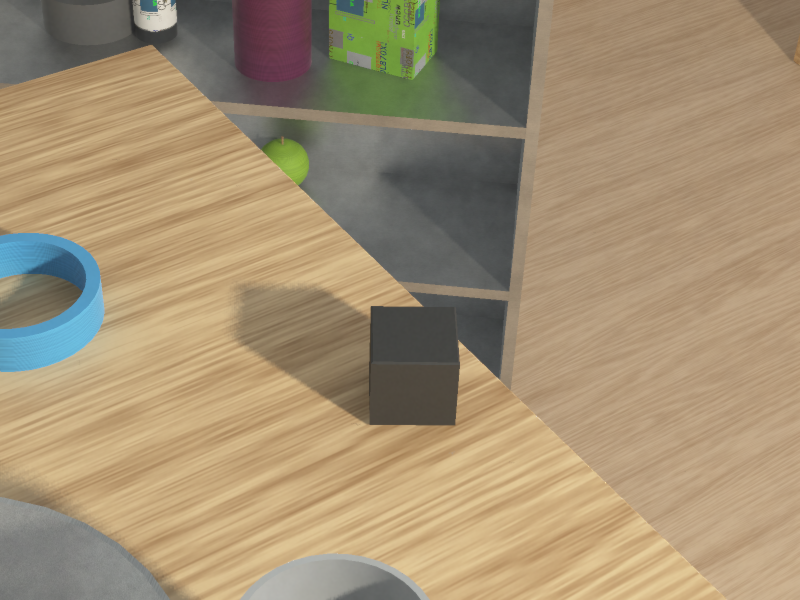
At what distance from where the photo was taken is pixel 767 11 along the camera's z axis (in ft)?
8.56

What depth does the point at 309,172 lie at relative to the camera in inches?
71.05

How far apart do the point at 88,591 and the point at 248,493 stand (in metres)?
0.11

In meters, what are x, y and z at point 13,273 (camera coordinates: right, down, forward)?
(-0.224, -0.015, 0.867)

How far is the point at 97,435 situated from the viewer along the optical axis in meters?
0.77

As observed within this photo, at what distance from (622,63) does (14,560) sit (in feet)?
6.33

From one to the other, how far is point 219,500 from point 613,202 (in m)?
1.50

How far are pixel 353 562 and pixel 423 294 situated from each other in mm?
1340

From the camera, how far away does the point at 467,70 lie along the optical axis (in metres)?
1.59

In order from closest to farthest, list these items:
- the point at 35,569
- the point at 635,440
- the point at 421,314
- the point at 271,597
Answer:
1. the point at 271,597
2. the point at 35,569
3. the point at 421,314
4. the point at 635,440

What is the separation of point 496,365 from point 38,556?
1229mm

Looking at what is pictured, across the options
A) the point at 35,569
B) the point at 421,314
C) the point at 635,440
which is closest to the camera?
the point at 35,569

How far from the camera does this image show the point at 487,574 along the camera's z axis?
71.0cm

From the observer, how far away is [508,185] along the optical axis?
5.897ft

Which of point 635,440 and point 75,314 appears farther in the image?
point 635,440

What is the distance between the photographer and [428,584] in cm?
70.4

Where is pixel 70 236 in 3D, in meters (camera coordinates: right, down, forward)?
(-0.198, -0.038, 0.897)

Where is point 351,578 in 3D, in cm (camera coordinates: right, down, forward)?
(-1.9, 11.1, 59.6)

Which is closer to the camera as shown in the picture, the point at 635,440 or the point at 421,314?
the point at 421,314

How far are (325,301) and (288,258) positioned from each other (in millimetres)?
45

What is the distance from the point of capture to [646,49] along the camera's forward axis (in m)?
2.50

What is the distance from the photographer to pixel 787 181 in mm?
2219
